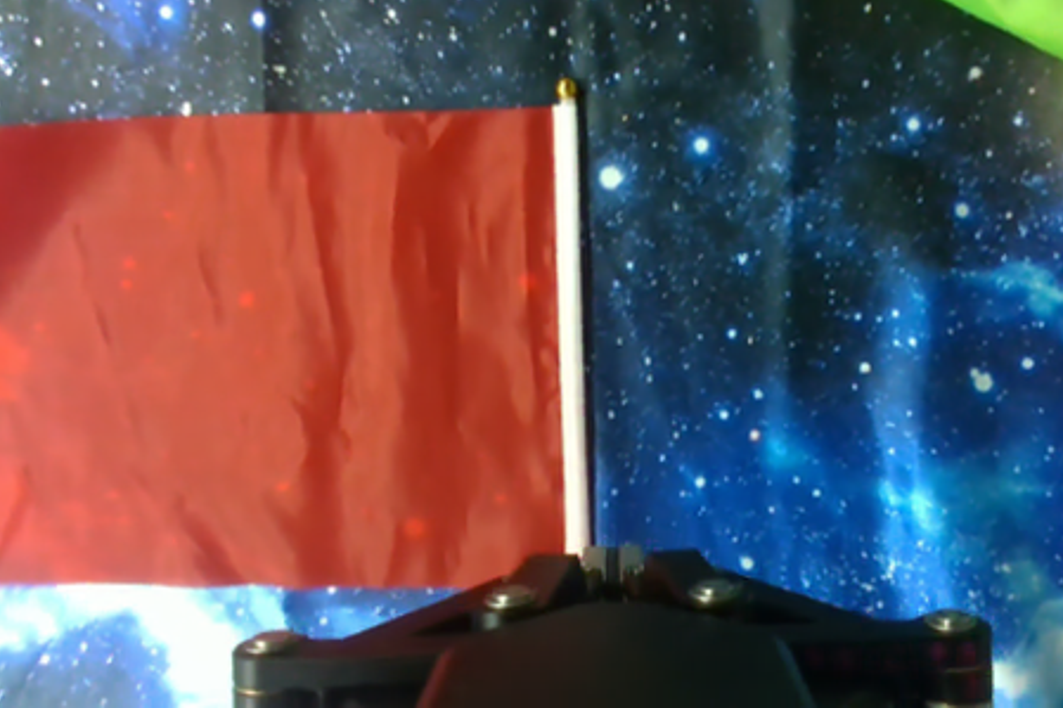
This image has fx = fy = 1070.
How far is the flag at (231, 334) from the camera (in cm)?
44.9
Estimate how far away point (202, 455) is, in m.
0.451
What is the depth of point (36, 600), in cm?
46.3
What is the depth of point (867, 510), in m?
0.432
